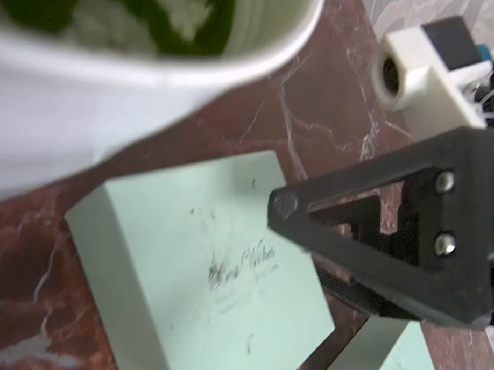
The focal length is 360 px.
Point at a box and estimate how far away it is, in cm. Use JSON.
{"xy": [210, 302], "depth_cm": 13.4}
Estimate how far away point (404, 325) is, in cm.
24.9
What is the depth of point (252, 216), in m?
0.160
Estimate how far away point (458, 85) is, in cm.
18.5
